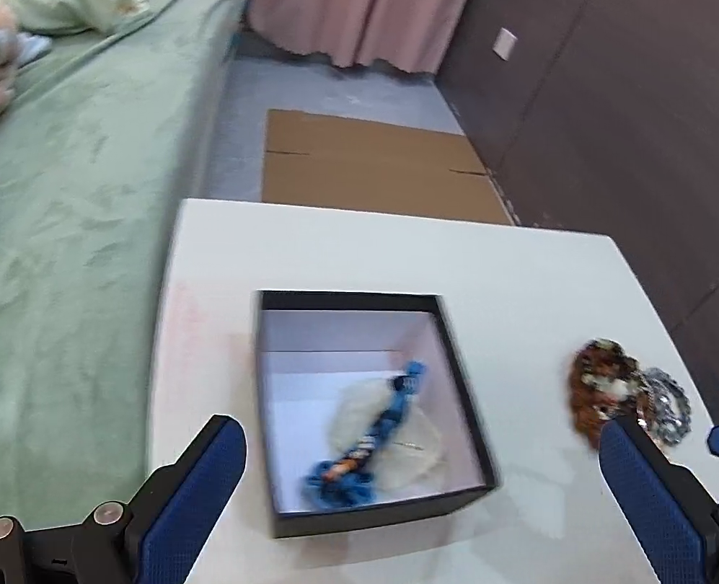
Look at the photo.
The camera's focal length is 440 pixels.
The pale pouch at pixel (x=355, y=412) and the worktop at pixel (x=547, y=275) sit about 235 mm from each other.
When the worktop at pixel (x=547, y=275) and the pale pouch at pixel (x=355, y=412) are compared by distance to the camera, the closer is the pale pouch.
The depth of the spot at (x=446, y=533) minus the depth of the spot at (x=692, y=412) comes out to -88 mm.
